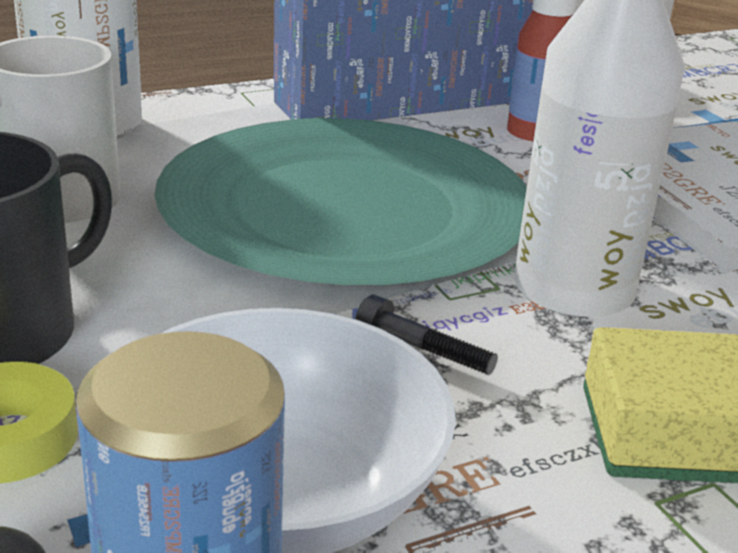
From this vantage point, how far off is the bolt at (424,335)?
512mm
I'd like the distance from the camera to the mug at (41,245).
476mm
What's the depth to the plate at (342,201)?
658mm
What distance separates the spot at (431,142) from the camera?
726mm
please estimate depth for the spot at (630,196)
531mm
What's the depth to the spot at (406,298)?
570mm
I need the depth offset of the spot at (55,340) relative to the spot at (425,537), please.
90mm
